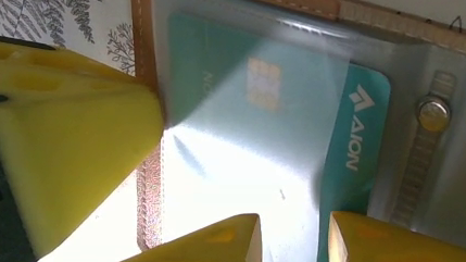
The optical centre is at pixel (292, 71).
<question>Along the camera's axes (x right, y down, z forward), how many mm is the teal credit card from the gripper's fingertips in x, in y, and in z? Make each value positive if it lies on that axis's positive side of the fingertips.</question>
<answer>(-4, -24, 4)</answer>
<question>With the camera at the origin and axes x right, y down, z forward, what are the coordinates of the small shiny metal stud in mm?</question>
<answer>(26, 7, 78)</answer>
